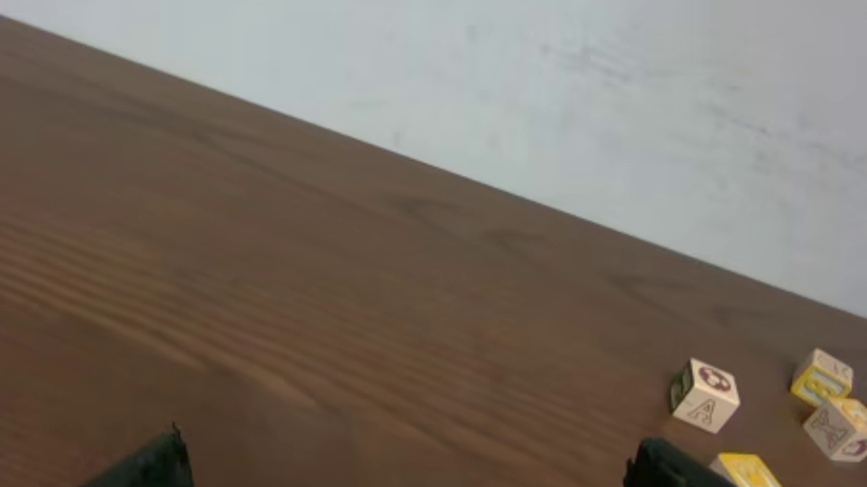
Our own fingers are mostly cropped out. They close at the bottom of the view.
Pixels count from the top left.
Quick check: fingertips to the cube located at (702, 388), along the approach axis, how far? 24.2 cm
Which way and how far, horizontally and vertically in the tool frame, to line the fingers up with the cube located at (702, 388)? right by 18.4 cm, down by 17.9 cm
